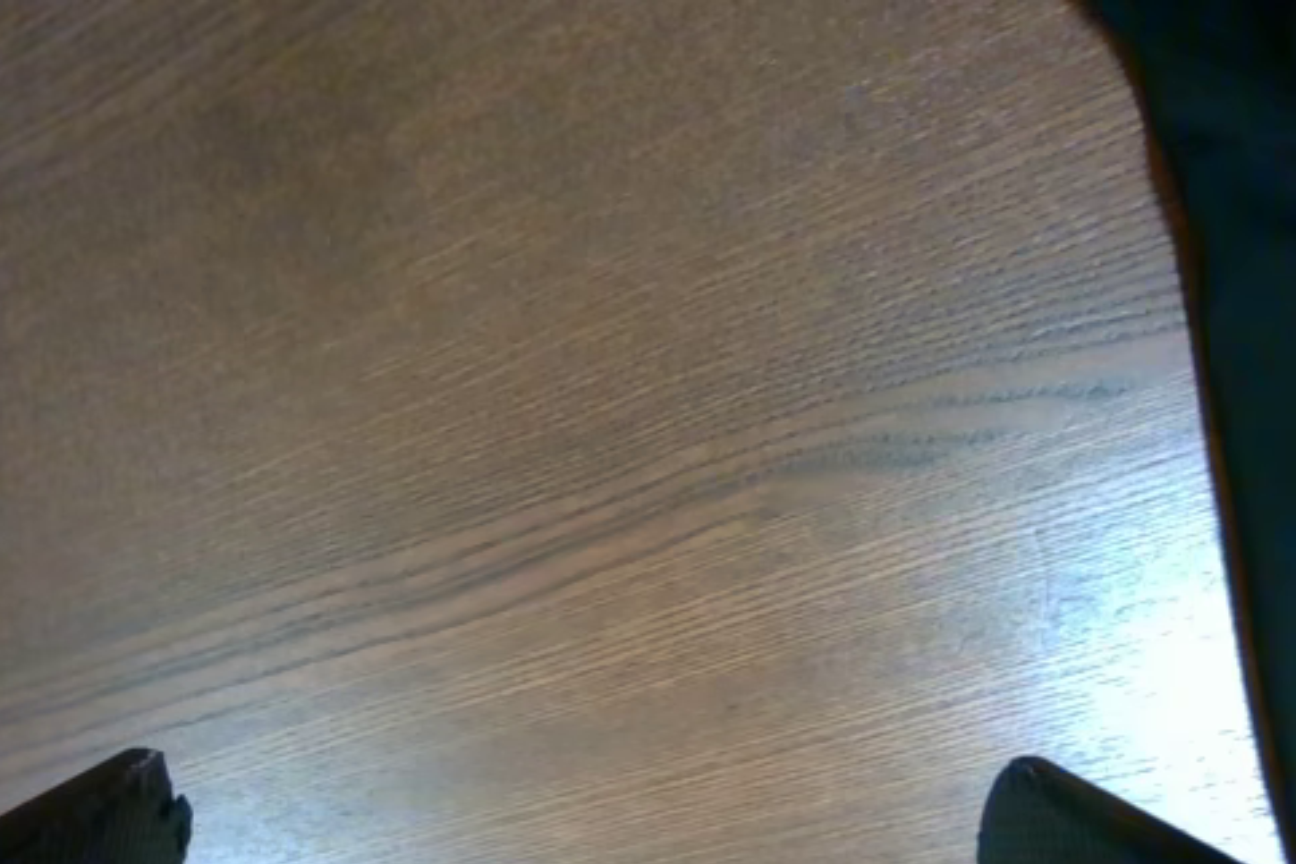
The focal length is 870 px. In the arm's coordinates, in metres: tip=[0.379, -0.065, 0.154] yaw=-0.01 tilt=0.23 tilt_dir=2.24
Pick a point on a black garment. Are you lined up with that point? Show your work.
Black garment: pixel (1294, 84)
Going straight down, the gripper lands at: (665, 462)
Gap right in the picture ≈ 0.140 m
Gap up in the picture ≈ 0.097 m
Picture right, in the arm's axes = (cos(yaw), sin(yaw)) = (cos(-0.01), sin(-0.01)) = (1.000, -0.010)
Picture up, in the arm's axes = (-sin(yaw), cos(yaw)) = (0.010, 1.000)
Move = gap right * picture right + gap up * picture up = 0.140 * (1.000, -0.010) + 0.097 * (0.010, 1.000) = (0.141, 0.096) m
Goal = tip + move = (0.379, -0.065) + (0.141, 0.096) = (0.520, 0.031) m
Length of the move = sqrt(0.141^2 + 0.096^2) = 0.171 m
Lined up (within 0.02 m)? 0.171 >= 0.02, so no
